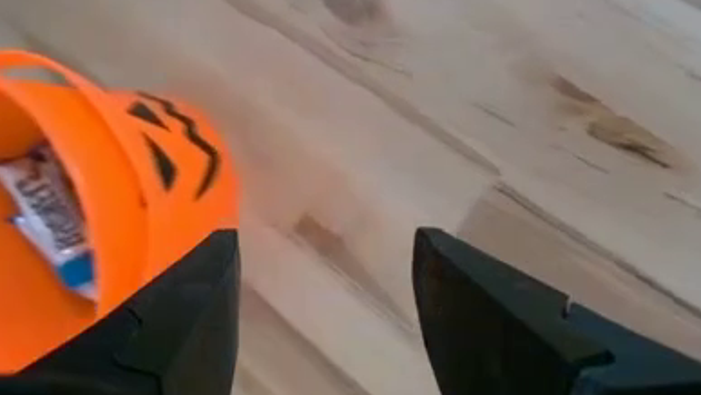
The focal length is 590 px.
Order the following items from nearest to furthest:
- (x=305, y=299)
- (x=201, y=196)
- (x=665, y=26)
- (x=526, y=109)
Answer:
(x=665, y=26) → (x=526, y=109) → (x=201, y=196) → (x=305, y=299)

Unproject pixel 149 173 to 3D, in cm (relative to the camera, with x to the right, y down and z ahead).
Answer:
(-8.2, -1.0, 23.1)

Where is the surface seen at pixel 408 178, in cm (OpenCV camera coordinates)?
(2.5, -0.9, 27.5)

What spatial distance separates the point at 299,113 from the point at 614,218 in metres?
0.144

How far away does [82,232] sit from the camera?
27.8cm

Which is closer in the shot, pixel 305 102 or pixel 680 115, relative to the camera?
pixel 680 115

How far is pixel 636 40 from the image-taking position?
23.0cm

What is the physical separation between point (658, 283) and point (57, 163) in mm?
280

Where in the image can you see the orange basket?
[35, 225]

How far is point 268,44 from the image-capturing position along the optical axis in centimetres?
28.6

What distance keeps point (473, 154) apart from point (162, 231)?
13.6 centimetres

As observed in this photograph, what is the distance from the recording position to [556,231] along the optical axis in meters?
0.257

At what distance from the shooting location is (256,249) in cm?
31.5

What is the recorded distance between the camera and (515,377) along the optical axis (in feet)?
0.244

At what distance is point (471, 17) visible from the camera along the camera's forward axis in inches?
9.81

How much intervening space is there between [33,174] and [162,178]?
0.090 m

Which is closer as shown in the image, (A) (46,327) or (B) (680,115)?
(B) (680,115)

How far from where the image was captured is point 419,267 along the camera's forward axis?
0.340 ft
